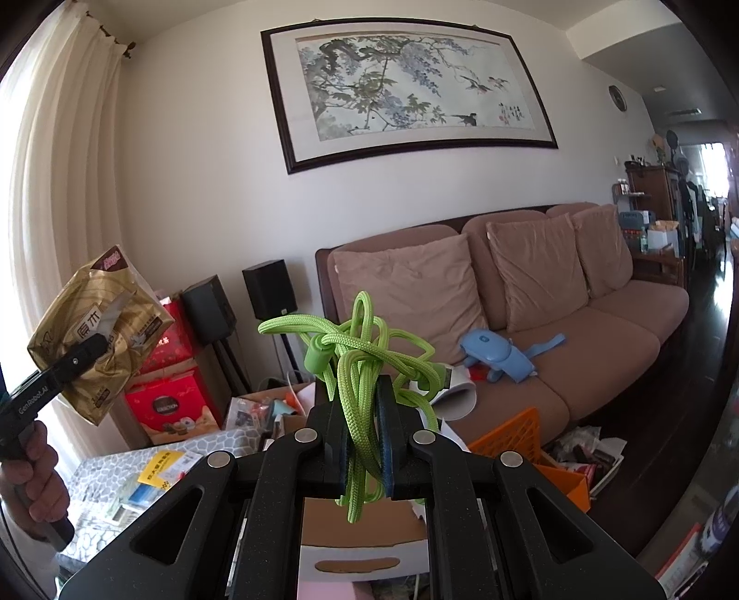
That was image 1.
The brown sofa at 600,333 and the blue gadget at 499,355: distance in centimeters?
52.2 cm
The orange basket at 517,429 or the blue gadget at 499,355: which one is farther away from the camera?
the blue gadget
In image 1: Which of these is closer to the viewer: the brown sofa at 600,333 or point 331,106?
the brown sofa at 600,333
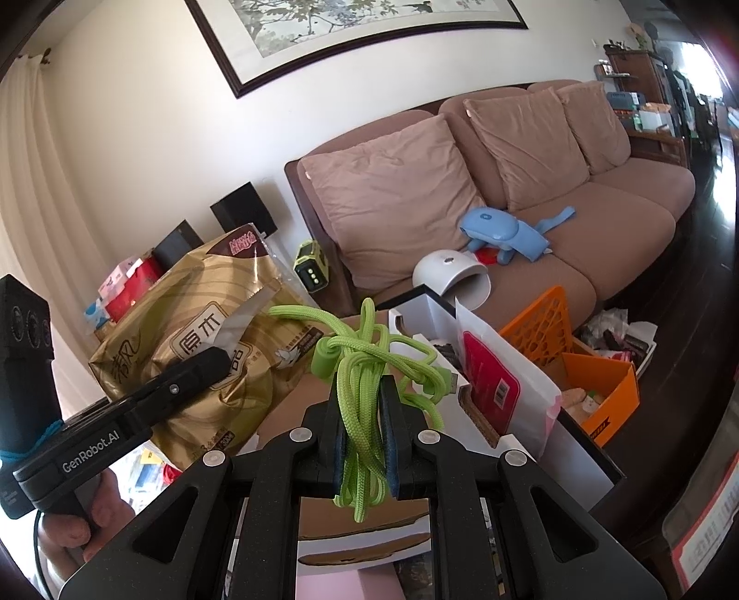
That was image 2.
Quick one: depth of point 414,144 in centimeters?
84.9 cm
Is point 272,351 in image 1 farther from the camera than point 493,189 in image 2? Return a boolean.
true
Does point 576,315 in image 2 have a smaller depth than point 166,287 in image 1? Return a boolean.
true
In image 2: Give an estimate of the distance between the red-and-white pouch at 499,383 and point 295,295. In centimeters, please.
17.8 cm
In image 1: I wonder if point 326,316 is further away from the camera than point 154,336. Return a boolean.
true
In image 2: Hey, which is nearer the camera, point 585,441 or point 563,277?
point 585,441
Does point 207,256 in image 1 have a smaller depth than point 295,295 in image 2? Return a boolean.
false
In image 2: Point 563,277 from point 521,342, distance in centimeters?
25.2 cm
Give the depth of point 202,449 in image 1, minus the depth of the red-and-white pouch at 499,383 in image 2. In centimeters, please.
27.5 cm
